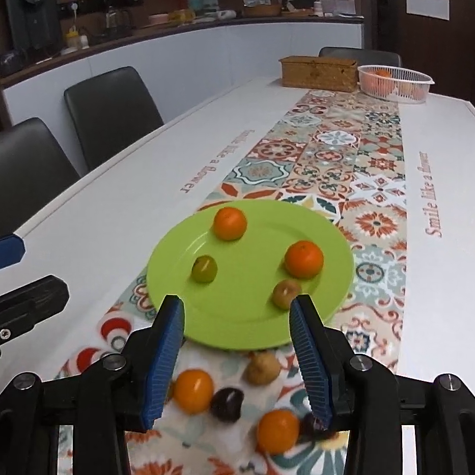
<question>Determine the physical width of the small orange at (304,257).
A. 40 millimeters
B. 26 millimeters</question>
<answer>A.</answer>
<question>Please estimate how far the green tomato at (205,268) lies from the green plate at (230,312).
A. 27 millimeters
B. 53 millimeters</question>
<answer>B.</answer>
<question>Say the depth of the small orange at (304,257).
A. 544 millimeters
B. 304 millimeters</question>
<answer>B.</answer>
